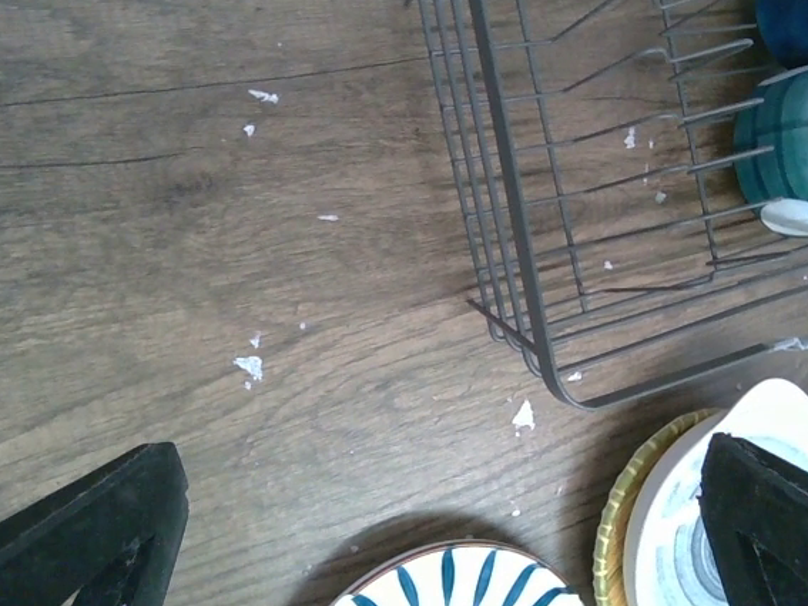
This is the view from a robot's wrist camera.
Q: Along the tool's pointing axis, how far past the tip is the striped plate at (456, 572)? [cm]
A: Around 14.1 cm to go.
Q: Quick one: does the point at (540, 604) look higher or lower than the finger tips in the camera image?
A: In the camera image, the point at (540, 604) appears lower than the finger tips.
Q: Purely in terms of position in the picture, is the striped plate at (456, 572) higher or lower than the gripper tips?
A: The striped plate at (456, 572) is lower in the picture.
